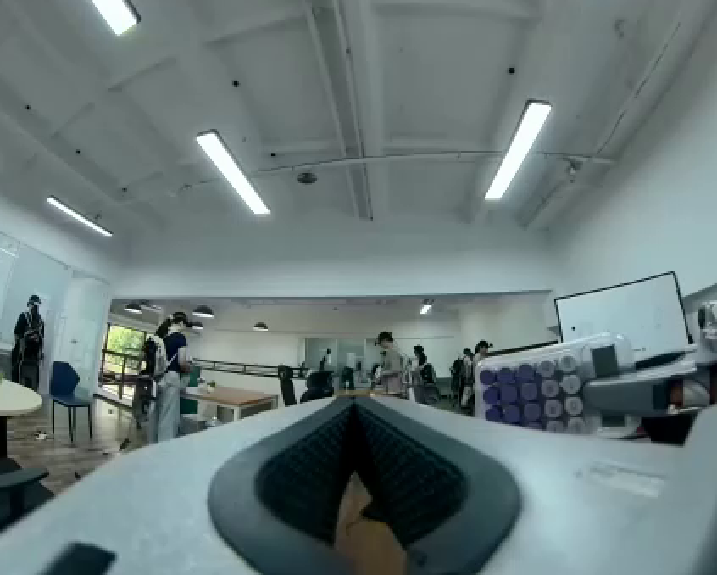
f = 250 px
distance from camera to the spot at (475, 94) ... 1.93 m
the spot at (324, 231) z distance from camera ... 3.86 m
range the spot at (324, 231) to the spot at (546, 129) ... 3.22 m
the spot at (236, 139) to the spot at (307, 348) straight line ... 4.38 m
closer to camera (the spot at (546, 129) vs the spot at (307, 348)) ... The spot at (546, 129)
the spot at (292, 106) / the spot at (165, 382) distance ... 3.14 m
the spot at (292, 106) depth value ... 2.19 m
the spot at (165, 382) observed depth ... 2.15 m
